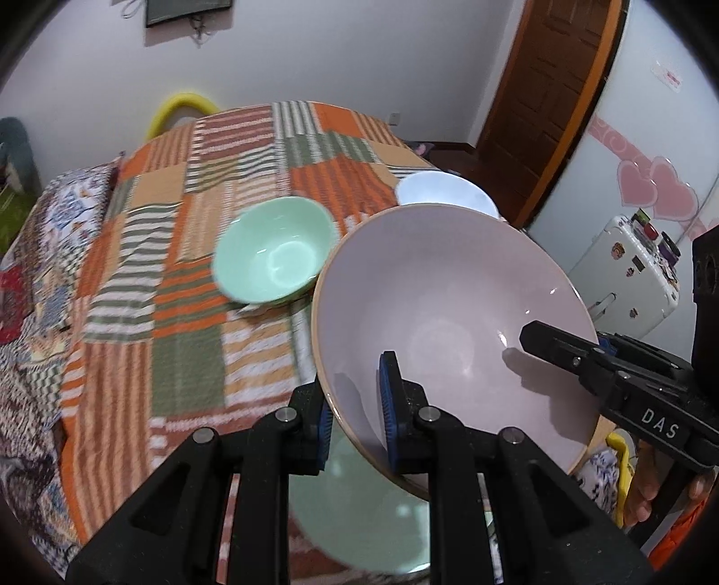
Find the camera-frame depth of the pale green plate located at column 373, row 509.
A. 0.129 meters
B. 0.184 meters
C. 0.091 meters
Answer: B. 0.184 meters
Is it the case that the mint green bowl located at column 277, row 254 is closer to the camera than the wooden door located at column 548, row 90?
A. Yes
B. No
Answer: A. Yes
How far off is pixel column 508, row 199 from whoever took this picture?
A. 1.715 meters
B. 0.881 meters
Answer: A. 1.715 meters
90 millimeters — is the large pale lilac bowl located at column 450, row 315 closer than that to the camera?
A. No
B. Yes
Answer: A. No
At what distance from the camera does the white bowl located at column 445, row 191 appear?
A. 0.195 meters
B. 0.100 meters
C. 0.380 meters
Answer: C. 0.380 meters
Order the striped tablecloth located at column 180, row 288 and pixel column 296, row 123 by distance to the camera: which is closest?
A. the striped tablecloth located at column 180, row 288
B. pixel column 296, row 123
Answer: A. the striped tablecloth located at column 180, row 288
